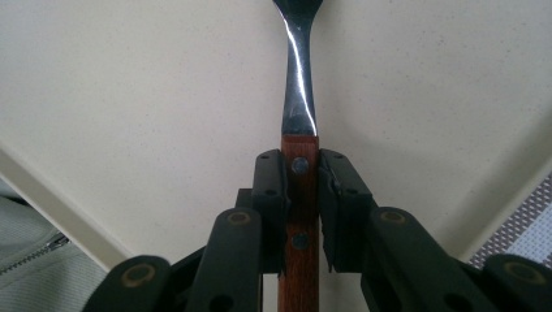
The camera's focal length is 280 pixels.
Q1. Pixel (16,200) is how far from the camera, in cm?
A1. 25.5 centimetres

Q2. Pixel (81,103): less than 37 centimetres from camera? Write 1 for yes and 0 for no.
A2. 1

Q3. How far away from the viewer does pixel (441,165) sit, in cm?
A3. 11.3 centimetres

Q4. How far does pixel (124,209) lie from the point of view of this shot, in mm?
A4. 164 millimetres

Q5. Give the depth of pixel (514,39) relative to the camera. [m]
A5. 0.101 metres

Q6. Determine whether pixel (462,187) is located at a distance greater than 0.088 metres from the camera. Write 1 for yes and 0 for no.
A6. 1

